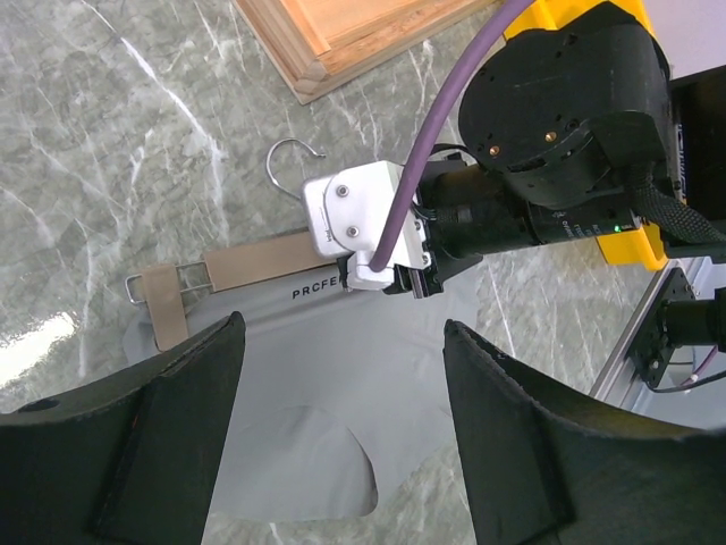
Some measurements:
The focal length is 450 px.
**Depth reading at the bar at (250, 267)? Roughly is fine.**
0.33m

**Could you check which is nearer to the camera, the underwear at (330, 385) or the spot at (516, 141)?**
the spot at (516, 141)

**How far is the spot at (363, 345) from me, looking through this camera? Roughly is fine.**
0.37m

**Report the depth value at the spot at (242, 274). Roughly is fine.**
0.33m

